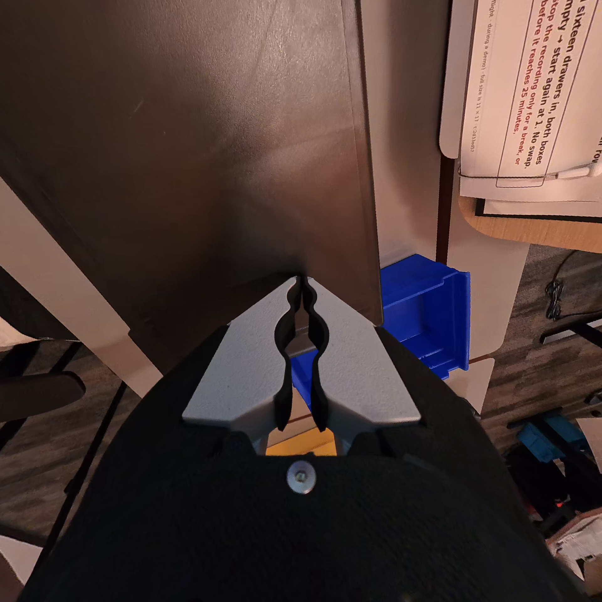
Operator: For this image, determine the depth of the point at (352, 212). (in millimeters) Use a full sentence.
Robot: The point at (352, 212) lies at roughly 139mm from the camera.
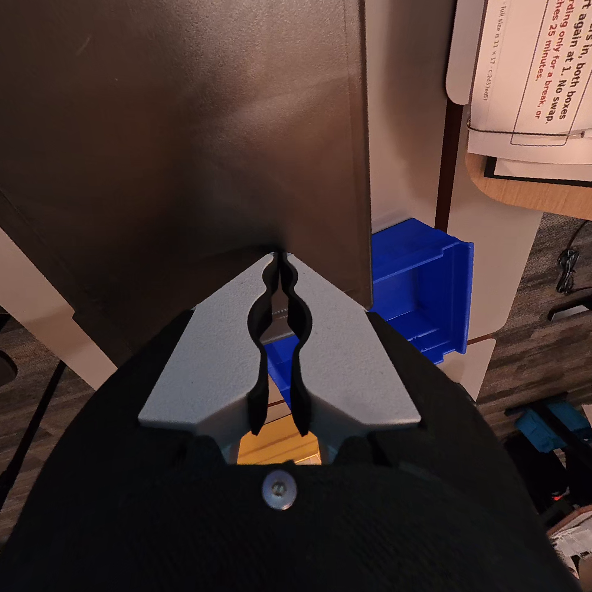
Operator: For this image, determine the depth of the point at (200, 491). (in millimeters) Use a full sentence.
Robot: The point at (200, 491) lies at roughly 50mm from the camera.
